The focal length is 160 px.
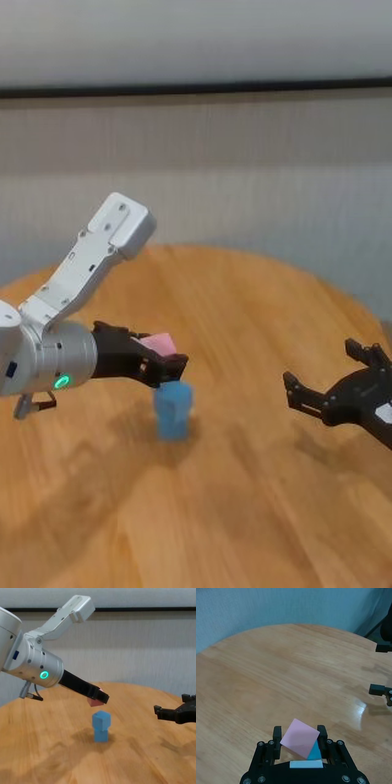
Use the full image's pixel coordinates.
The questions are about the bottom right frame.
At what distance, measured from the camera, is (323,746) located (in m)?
0.149

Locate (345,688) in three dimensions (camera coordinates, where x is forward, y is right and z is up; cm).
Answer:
(31.7, 10.1, -0.5)

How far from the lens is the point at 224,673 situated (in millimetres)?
341

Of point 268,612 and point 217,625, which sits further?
point 268,612

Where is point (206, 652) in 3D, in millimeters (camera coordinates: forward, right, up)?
(375, -208, 81)

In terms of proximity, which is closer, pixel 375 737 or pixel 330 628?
pixel 375 737

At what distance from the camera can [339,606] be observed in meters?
0.757

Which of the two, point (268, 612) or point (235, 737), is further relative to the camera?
point (268, 612)

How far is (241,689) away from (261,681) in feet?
0.141

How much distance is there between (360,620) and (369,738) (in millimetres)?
1024

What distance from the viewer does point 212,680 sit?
1.092ft

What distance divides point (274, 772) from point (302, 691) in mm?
222

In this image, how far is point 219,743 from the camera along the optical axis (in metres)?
0.265

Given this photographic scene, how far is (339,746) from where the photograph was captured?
14.4 cm

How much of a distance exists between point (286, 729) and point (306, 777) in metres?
0.184

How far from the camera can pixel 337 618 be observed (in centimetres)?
81.5

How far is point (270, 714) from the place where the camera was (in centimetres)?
29.1
